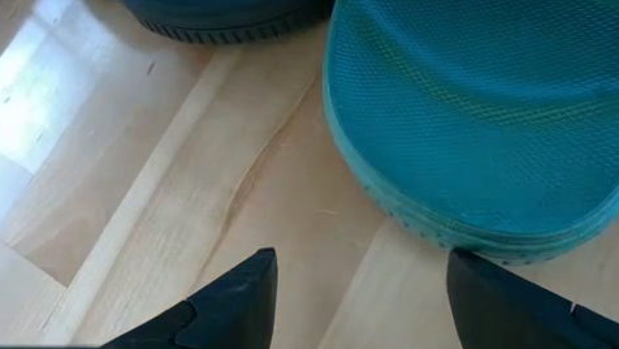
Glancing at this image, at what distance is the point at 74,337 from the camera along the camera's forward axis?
0.480ft

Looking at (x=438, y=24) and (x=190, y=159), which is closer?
(x=438, y=24)

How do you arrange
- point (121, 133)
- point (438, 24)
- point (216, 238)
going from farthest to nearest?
point (121, 133)
point (216, 238)
point (438, 24)

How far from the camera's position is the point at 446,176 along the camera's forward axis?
0.114 metres

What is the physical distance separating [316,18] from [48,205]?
5.19 inches

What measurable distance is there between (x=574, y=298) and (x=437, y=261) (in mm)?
38

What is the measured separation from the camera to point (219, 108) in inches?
6.62

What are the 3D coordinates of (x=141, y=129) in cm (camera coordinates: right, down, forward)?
(-6.9, -1.8, 17.4)

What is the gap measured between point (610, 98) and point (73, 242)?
18.4 centimetres

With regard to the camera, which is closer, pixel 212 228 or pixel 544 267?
pixel 544 267

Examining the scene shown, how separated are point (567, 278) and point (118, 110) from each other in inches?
6.95

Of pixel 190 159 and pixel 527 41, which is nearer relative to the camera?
pixel 527 41

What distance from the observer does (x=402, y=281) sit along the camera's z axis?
0.126 m

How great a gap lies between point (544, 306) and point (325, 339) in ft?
0.232

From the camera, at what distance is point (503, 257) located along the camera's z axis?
11.2 centimetres

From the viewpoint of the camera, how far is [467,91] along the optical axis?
12.0 centimetres

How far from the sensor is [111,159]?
17.2 centimetres

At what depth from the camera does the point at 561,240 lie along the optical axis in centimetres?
10.4

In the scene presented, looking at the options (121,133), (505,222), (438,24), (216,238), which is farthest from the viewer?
(121,133)

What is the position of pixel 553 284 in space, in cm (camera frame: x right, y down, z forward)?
(6.9, 3.1, 11.6)

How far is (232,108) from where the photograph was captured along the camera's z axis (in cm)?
16.7

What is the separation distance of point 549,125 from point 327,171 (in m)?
0.069

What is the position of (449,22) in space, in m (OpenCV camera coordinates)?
(0.041, -0.044, 0.125)
